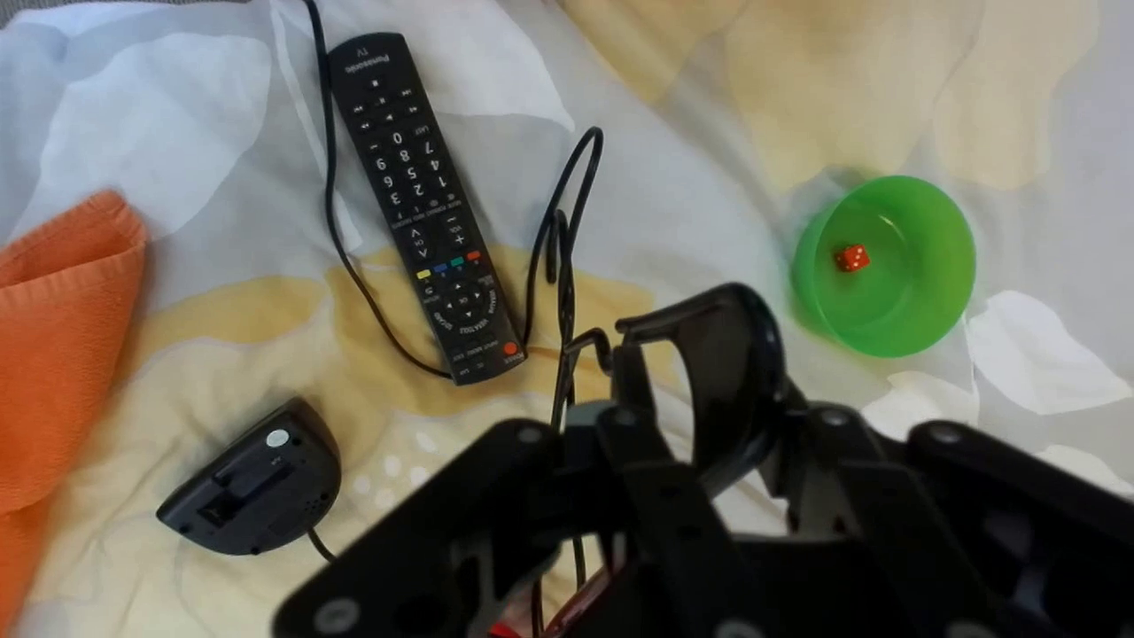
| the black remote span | 8.3 inches |
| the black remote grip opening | 1.9 inches |
